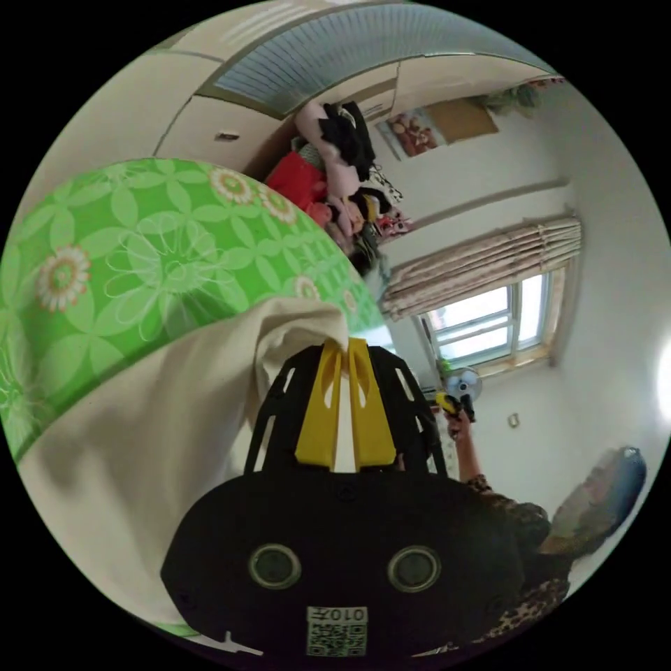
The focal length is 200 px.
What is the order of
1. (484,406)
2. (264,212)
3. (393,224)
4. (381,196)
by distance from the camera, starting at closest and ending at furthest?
(264,212)
(381,196)
(393,224)
(484,406)

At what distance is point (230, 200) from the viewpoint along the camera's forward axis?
27.5 cm

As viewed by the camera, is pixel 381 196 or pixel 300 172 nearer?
pixel 300 172

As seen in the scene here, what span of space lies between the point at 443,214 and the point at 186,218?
2372 mm

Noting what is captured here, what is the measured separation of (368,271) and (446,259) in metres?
0.879

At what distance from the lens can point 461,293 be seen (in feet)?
6.667

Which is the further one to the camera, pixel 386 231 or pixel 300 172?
pixel 386 231

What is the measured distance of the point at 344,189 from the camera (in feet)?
2.435

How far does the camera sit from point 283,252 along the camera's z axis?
0.383 m

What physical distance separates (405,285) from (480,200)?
1.369 metres

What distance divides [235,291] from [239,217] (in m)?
0.161

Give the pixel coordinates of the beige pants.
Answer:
(147, 448)

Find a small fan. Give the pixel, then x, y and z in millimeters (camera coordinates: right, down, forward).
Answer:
(462, 384), at (2044, 686, 2804)

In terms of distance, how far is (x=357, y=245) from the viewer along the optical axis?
62.92 inches

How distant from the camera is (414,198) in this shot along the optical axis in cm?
167.7

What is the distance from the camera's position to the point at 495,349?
3.213m

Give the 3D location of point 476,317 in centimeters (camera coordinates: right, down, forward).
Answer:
(232.6, -42.2, 280.2)

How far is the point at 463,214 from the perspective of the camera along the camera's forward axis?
5.150 feet

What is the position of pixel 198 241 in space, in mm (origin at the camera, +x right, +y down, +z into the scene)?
(-197, -144, 215)
